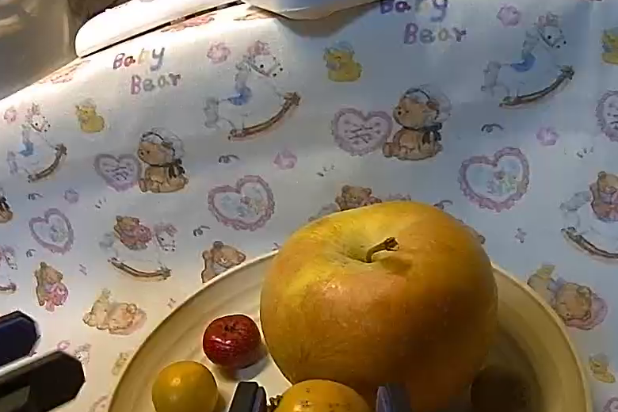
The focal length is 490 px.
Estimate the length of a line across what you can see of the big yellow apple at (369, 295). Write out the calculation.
Actual size ≈ 7.9 cm
Opposite edges: (268, 271), (495, 327)
Size in the image = sqrt((495 - 268)^2 + (327 - 271)^2) = 234 px
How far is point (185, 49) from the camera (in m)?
0.20
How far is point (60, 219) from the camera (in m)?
0.27
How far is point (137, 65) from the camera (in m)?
0.21
